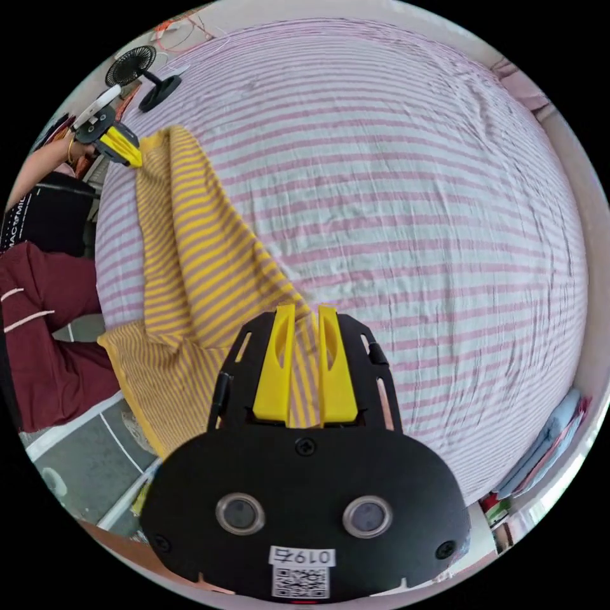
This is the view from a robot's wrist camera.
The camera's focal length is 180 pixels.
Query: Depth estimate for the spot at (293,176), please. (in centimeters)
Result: 18.8
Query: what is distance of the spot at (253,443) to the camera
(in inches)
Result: 1.7
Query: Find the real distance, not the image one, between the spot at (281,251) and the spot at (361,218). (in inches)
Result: 4.1
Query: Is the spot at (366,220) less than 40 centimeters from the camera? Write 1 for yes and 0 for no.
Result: 1
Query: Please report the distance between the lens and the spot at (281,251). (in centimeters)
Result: 20.5
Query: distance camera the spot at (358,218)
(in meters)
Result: 0.188
